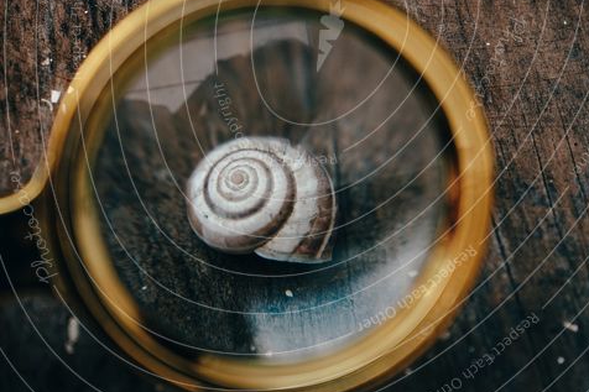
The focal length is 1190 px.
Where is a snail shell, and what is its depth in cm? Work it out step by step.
Location: (262, 200)
Endpoints: (189, 178), (333, 221)
Apparent span = √((333 - 189)² + (221 - 178)²) = 150 px
Actual span ≈ 1.9 cm
Depth = focal length · actual span / apparent span = 1190 · 1.9 / 150 = 15.1 cm
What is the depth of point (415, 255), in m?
0.15
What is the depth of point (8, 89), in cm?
16.7
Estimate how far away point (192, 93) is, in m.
0.16
